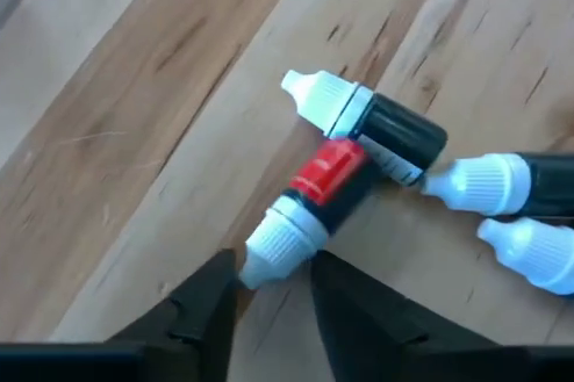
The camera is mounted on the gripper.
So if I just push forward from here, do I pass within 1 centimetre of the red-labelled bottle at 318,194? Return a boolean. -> False
